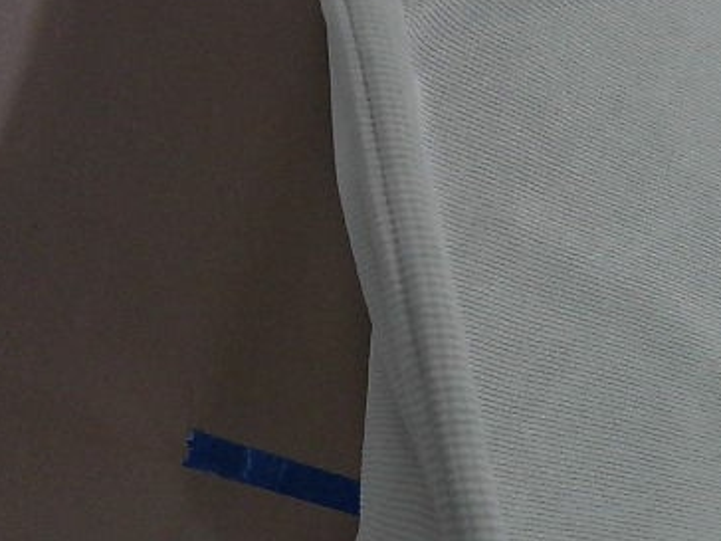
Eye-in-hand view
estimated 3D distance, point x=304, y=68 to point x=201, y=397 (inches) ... 4.0
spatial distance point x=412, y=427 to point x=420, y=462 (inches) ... 0.3
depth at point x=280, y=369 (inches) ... 10.9
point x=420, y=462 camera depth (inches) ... 7.2
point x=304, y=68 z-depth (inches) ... 11.0
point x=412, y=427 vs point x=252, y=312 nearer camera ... point x=412, y=427
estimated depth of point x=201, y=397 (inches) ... 10.5
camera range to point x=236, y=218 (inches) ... 10.6
